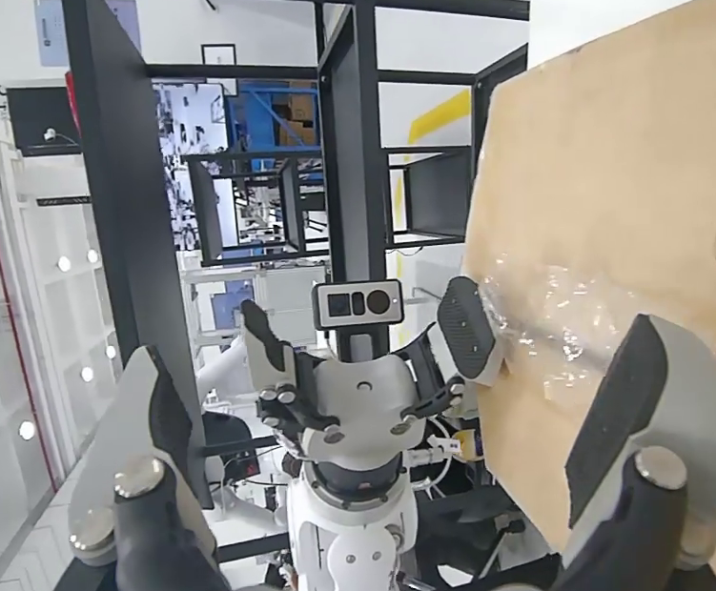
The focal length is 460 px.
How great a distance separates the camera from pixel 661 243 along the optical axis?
137 millimetres

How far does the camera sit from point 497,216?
245 millimetres

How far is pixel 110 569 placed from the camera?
7.7 cm

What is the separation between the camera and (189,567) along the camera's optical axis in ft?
0.226

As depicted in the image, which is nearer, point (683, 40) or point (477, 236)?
point (683, 40)

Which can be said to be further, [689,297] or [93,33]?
[93,33]

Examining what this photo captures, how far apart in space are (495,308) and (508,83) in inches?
4.65

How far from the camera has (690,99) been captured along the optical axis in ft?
0.390

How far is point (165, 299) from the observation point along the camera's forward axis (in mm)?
729

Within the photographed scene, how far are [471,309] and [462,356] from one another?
25mm

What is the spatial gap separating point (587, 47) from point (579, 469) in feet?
0.506

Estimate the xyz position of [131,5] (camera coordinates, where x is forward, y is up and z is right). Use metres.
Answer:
(2.832, 1.736, -1.383)

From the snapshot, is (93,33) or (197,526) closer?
(197,526)

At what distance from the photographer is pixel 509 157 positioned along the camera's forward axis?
0.226m

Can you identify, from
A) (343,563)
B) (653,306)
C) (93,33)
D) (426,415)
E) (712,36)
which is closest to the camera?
(712,36)

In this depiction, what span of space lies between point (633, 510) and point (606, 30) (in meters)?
0.409

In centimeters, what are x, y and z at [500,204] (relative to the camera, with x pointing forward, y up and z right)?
(24.0, 4.6, 7.5)

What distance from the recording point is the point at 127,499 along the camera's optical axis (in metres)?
0.077

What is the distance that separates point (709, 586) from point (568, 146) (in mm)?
157

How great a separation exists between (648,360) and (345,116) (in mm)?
730

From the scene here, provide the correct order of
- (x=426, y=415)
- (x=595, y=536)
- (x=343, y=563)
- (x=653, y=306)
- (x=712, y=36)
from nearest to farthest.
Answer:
(x=595, y=536), (x=712, y=36), (x=653, y=306), (x=426, y=415), (x=343, y=563)

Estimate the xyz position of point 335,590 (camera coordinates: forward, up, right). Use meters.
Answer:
(0.337, -0.219, -0.018)

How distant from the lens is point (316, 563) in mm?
338
